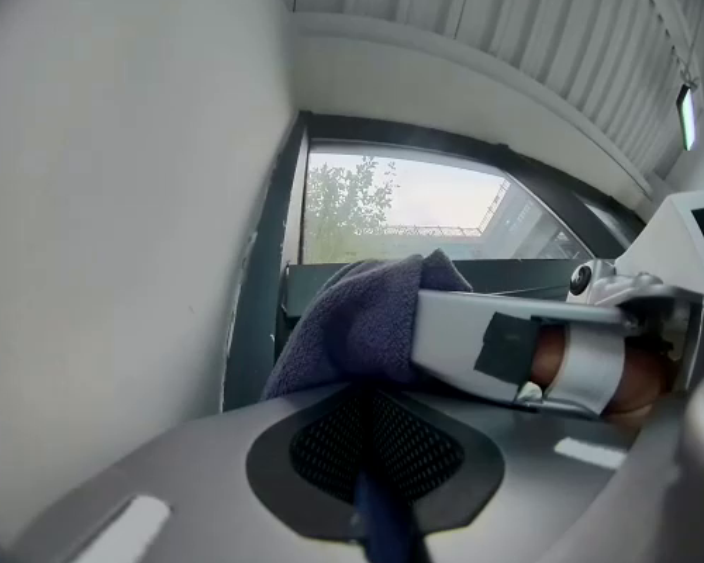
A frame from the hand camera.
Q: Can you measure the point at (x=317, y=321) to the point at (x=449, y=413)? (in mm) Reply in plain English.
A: 67 millimetres or so.
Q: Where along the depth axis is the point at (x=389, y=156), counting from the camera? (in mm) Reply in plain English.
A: Estimated at 781 millimetres.
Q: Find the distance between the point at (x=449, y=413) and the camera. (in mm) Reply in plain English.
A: 66 millimetres or so.
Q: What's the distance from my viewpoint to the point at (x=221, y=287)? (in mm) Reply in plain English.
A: It's 132 millimetres away.
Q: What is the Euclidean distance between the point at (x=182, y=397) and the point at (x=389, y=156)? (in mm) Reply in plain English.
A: My estimate is 928 millimetres.
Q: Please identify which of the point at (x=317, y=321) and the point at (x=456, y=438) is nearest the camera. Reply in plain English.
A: the point at (x=456, y=438)
